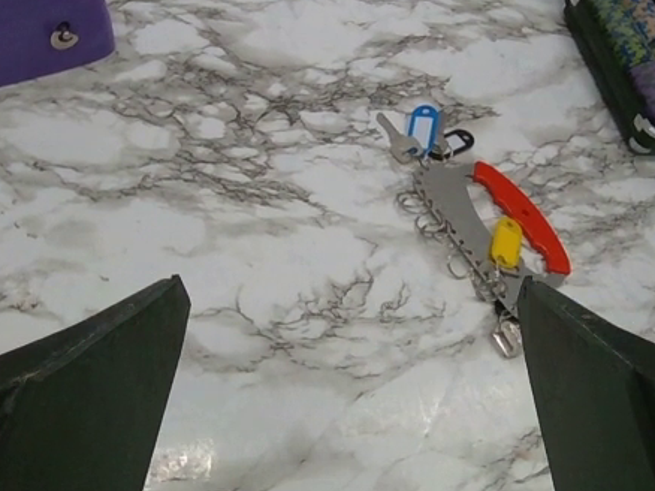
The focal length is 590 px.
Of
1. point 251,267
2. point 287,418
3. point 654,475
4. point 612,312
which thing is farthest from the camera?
point 612,312

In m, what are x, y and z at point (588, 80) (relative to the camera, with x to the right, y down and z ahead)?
(0.268, -0.169, 0.573)

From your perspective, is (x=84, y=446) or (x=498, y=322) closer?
(x=84, y=446)

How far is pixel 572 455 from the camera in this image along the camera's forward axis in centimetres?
11.0

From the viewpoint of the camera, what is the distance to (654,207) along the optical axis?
504mm

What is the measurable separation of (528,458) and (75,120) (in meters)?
0.39

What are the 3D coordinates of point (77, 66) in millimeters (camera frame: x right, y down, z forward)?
(-190, -136, 454)

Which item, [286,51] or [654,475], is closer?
[654,475]

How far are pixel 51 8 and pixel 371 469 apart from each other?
0.37 meters

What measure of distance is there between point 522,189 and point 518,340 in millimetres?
138

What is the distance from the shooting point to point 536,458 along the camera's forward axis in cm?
37.6

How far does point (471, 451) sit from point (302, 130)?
10.49 inches

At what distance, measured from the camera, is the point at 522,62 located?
22.21 inches

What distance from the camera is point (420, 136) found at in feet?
1.58

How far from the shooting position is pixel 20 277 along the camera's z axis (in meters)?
0.37

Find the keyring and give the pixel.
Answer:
(492,216)

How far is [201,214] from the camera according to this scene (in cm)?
41.5

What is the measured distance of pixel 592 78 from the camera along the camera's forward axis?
22.63 inches
